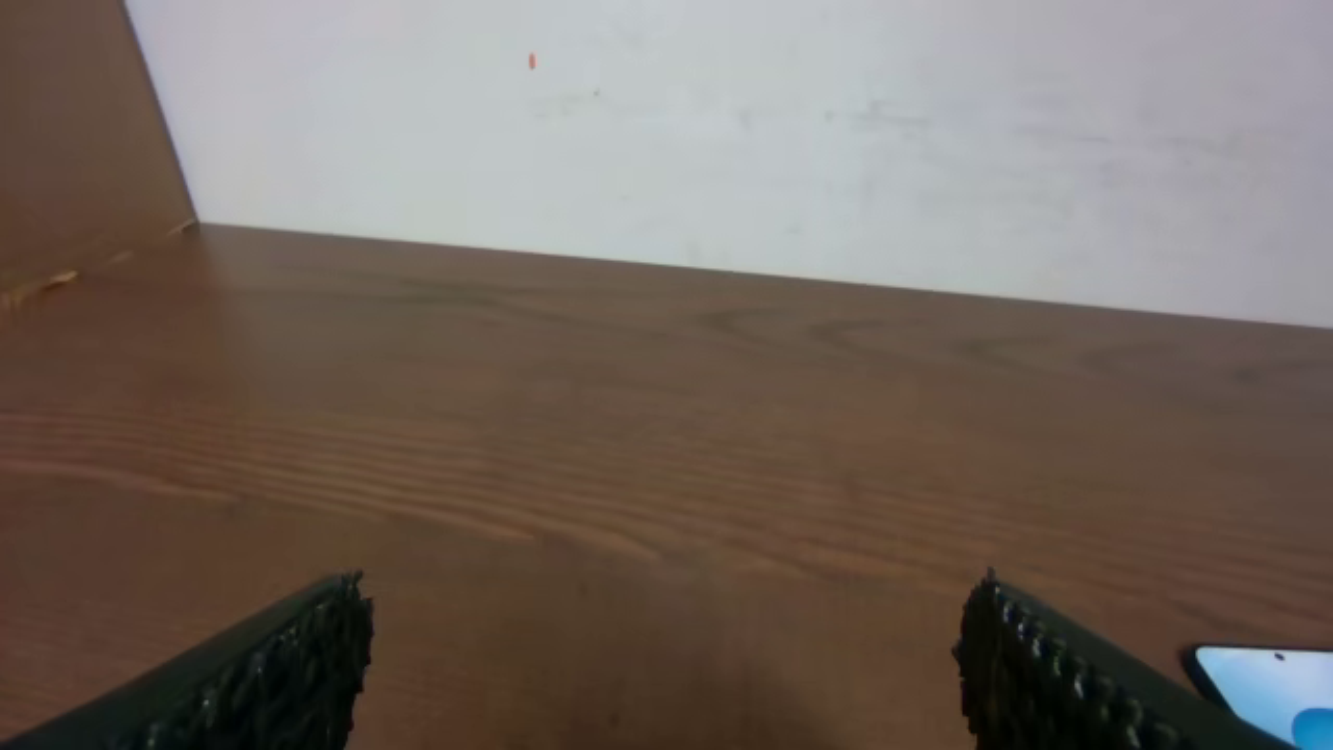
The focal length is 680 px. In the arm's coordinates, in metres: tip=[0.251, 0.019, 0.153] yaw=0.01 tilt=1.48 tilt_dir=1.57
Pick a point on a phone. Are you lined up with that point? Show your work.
Phone: pixel (1271, 684)
Going straight down, the gripper lands: below the image
Gap right in the image ≈ 0.248 m
Gap up in the image ≈ 0.101 m
Image right, in the arm's axes = (cos(yaw), sin(yaw)) = (cos(0.01), sin(0.01)) = (1.000, 0.010)
Image up, in the arm's axes = (-sin(yaw), cos(yaw)) = (-0.010, 1.000)
Move = gap right * image right + gap up * image up = 0.248 * (1.000, 0.010) + 0.101 * (-0.010, 1.000) = (0.247, 0.103) m
New position = tip + move = (0.251, 0.019) + (0.247, 0.103) = (0.498, 0.122) m
Distance to move = sqrt(0.247^2 + 0.103^2) = 0.268 m
Lined up (within 0.02 m)? 0.268 >= 0.02, so no
